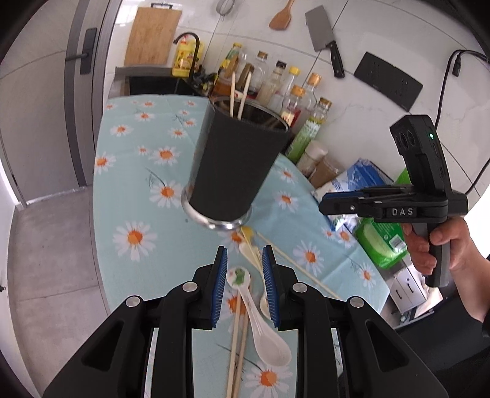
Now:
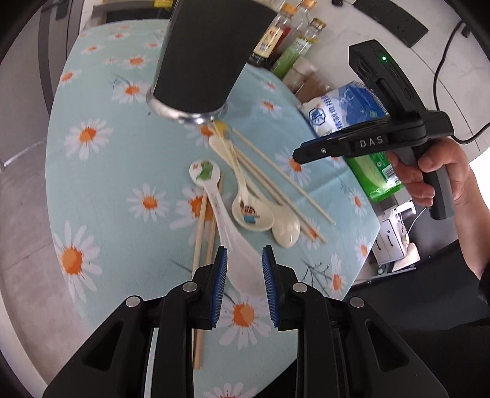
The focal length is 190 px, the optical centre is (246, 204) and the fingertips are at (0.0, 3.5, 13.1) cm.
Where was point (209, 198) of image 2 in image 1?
[243, 298]
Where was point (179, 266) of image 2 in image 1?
[221, 347]
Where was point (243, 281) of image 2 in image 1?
[269, 357]
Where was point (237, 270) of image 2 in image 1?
[264, 349]
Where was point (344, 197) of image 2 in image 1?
[354, 275]
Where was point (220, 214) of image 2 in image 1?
[251, 310]
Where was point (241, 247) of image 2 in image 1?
[267, 332]
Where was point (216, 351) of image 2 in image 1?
out of view
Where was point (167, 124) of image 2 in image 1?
[203, 232]
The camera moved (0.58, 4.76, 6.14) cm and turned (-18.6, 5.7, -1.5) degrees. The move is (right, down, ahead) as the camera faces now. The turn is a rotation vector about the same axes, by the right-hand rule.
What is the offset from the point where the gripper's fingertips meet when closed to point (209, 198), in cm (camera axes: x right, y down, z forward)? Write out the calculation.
Same point in image 1: (243, 298)
Lens distortion: too large to triangulate
Depth by eye: about 17.6 cm
Right of the camera = (x - centre x) * depth / focal length = (209 - 246) * 17.6 / 190 = -3.4 cm
Down from the camera = (y - centre y) * depth / focal length = (198 - 204) * 17.6 / 190 = -0.6 cm
Offset = (right, down, depth) - fingertips = (-3.4, -0.6, 17.6) - (0.0, 3.5, 13.1) = (-3.4, -4.1, 4.5) cm
Between the fingers? no
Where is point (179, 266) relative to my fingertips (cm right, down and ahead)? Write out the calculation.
Same point in image 1: (221, 347)
Lens distortion: noticeable, but triangulation still works here
Without the rotation = (221, 347) rotated by (18.6, -5.7, 1.5) degrees = (204, 268)
Parallax in x = 204 - 179 = 25 px
Pixels from centre = 204 - 246 = -42 px
Depth = (focal length * move right - pixels from centre * move ahead) / parallax = (190 * 0.58 - (-42) * 6.14) / 25 = (110.2 - (-257.88)) / 25 = 368.08 / 25 = 14.7 cm
Right of the camera: about -5.6 cm
Down from the camera: about 5.2 cm
Offset = (right, down, depth) - fingertips = (-5.6, 5.2, 14.7) - (0.0, 3.5, 13.1) = (-5.6, 1.7, 1.6) cm
Between the fingers? no
